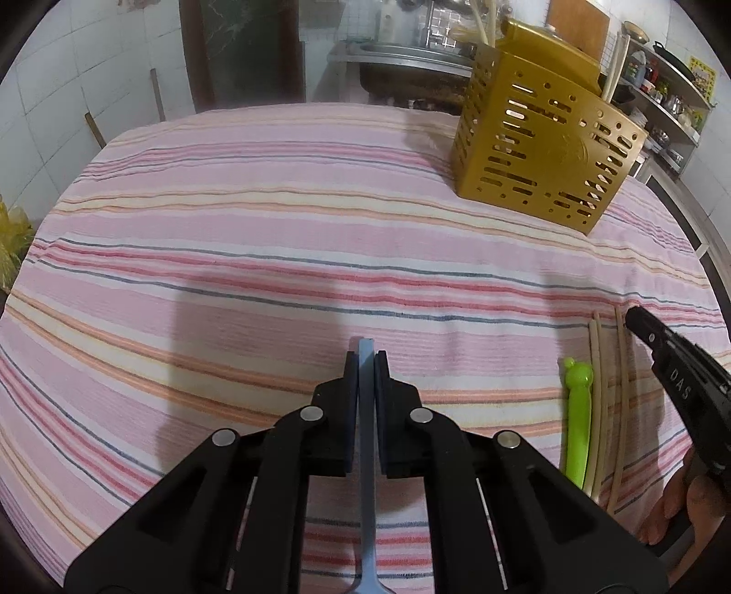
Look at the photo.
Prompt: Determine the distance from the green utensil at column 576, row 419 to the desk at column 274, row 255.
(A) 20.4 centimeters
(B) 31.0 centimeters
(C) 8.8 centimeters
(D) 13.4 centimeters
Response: A

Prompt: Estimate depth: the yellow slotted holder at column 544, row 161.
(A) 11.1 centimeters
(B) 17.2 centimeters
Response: B

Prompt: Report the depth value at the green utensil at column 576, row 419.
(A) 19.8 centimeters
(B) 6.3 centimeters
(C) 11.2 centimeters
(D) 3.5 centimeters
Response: C

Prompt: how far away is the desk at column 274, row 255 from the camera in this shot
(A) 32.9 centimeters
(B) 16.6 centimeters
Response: B

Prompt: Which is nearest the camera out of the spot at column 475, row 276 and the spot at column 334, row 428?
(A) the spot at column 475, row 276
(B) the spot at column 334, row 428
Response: B

